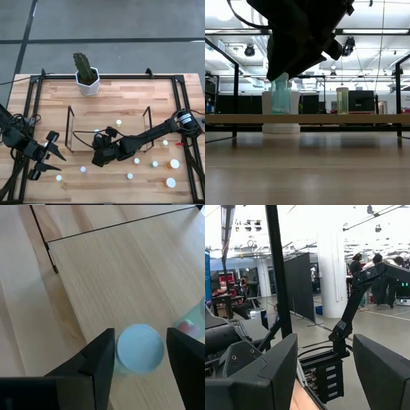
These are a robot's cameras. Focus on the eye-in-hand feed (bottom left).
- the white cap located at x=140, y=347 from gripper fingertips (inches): 0.5
